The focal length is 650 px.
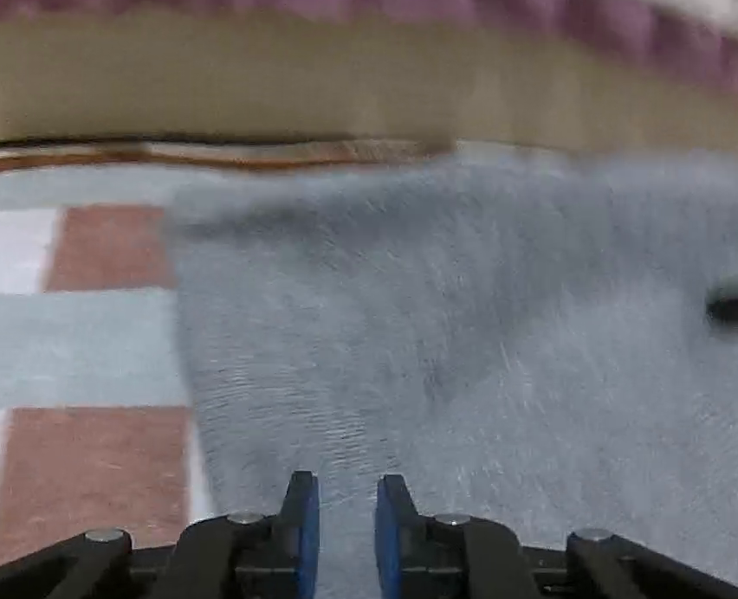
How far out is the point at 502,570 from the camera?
8.5 centimetres

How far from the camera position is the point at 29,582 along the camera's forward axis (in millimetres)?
75

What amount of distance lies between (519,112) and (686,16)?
12.9 cm

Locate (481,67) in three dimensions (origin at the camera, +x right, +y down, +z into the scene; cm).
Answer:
(6.5, -13.4, 35.6)

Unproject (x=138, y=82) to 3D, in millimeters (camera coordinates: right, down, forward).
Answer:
(-123, -119, 322)

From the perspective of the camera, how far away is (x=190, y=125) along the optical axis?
34.8 cm

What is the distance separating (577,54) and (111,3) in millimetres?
262

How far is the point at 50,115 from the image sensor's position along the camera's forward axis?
32.2cm

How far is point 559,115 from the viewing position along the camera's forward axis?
1.271ft

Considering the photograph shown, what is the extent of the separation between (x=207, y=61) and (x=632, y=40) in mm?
250

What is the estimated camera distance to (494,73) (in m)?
0.359

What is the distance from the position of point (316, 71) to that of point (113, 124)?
0.117m

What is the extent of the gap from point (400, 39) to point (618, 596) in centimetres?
31.7

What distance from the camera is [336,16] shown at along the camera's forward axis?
0.318 m

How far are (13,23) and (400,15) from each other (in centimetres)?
20.4

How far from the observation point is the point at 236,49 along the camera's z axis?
1.052 feet

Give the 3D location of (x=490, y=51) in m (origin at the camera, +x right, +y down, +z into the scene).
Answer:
(0.070, -0.143, 0.350)

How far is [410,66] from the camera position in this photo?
0.348m
